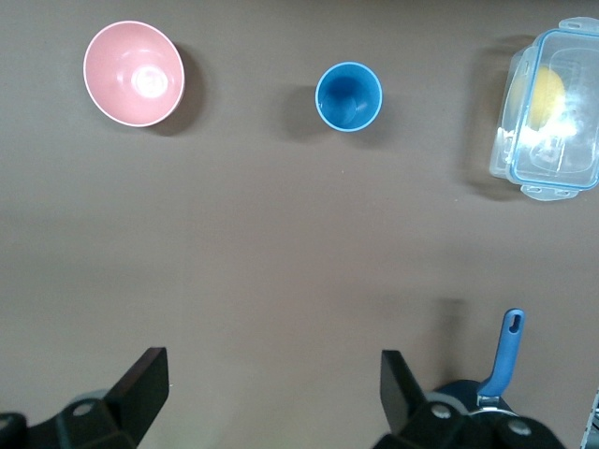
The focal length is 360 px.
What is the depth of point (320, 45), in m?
0.533
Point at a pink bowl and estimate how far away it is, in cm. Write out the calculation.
Location: (134, 75)
Edges: (99, 108), (168, 39)
Size in pixels = √((168 - 99)² + (108 - 39)²) = 98 px
Real size ≈ 13.6 cm
Depth = focal length × real size / size in pixels = 360 × 13.6 / 98 = 50.0 cm
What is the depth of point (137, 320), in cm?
61.2
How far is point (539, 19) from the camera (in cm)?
53.0
